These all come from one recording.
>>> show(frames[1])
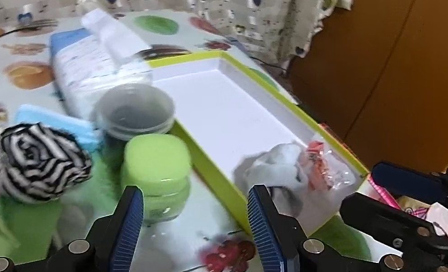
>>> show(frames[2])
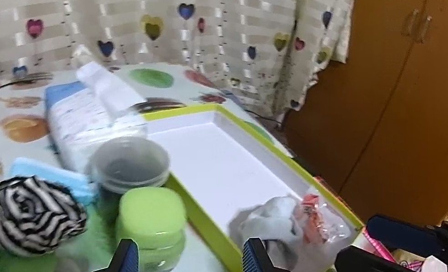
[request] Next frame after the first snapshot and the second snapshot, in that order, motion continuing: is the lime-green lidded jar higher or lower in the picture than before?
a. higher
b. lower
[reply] b
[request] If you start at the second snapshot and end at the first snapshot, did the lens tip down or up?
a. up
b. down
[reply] b
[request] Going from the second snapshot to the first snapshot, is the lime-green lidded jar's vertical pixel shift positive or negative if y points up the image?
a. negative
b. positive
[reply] b
